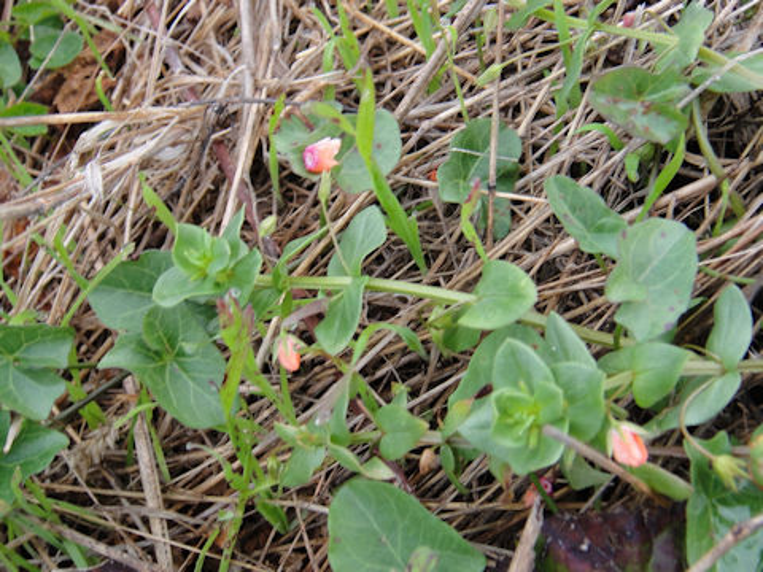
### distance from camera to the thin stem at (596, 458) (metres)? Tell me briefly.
About 0.171 metres.

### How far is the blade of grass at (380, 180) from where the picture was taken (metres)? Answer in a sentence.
I'd estimate 0.195 metres.

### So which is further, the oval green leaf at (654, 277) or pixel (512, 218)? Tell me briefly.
Probably pixel (512, 218).

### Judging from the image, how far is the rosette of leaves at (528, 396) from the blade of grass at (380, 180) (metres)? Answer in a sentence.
They're about 0.050 metres apart.

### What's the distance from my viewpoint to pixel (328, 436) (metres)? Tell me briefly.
Depth: 0.185 metres.

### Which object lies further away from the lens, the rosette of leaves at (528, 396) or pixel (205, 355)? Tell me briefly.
Farther: pixel (205, 355)

